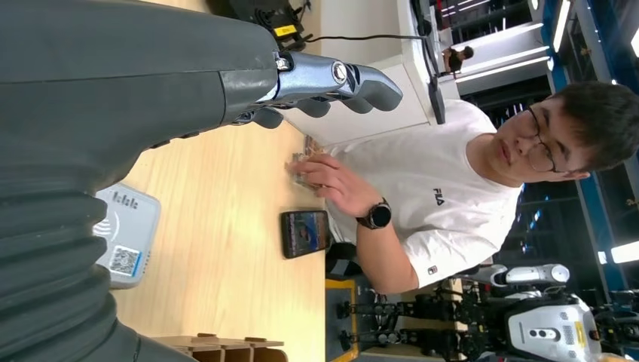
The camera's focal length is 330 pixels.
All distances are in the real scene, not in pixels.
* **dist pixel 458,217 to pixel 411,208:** 0.11 meters
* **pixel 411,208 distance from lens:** 0.78 meters
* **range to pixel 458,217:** 0.73 meters
